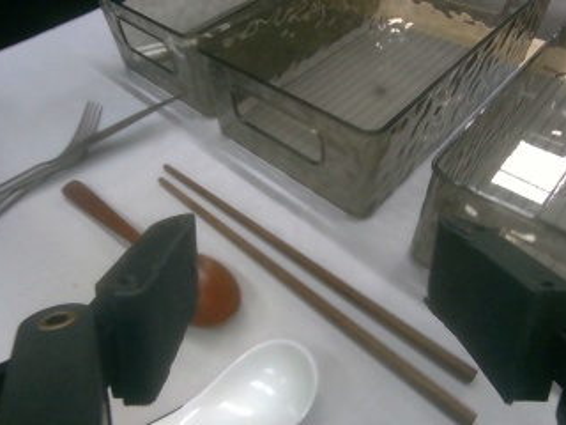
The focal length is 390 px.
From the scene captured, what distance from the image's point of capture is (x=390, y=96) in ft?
1.110

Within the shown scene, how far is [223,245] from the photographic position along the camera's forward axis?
10.10 inches

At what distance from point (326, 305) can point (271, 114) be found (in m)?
0.137

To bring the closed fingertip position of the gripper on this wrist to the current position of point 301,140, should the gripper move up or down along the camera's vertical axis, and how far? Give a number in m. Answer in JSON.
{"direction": "up", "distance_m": 0.058}

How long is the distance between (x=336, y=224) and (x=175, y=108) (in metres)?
0.194

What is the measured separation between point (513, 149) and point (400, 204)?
0.342ft

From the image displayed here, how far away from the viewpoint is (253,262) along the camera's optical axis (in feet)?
0.808

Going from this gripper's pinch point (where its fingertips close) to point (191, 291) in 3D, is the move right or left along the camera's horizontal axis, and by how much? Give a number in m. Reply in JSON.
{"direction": "left", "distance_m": 0.030}

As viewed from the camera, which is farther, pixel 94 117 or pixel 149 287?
pixel 94 117

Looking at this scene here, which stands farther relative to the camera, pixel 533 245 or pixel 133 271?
pixel 533 245

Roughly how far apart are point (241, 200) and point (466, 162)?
150 mm

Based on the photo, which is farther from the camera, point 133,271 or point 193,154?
point 193,154

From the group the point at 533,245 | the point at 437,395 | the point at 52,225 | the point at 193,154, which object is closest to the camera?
the point at 533,245

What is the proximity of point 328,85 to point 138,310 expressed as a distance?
1.070ft

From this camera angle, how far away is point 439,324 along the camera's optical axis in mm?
213

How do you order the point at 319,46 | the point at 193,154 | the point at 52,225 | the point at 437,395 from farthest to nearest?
1. the point at 319,46
2. the point at 193,154
3. the point at 52,225
4. the point at 437,395

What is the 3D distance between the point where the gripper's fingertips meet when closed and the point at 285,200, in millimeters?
164

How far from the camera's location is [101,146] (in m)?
0.329

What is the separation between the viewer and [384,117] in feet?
1.053

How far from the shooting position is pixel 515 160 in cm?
28.3

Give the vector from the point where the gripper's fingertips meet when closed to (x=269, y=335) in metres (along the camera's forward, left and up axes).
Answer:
(0.104, 0.015, -0.062)

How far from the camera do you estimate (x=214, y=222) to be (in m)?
0.265

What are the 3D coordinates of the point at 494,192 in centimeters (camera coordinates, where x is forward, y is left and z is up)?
(26.5, -14.6, 1.4)

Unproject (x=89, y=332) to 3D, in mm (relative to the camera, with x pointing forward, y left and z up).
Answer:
(61, 31, -19)

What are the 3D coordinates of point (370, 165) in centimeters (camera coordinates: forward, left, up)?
(21.9, -5.0, 2.7)

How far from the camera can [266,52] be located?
0.329 m
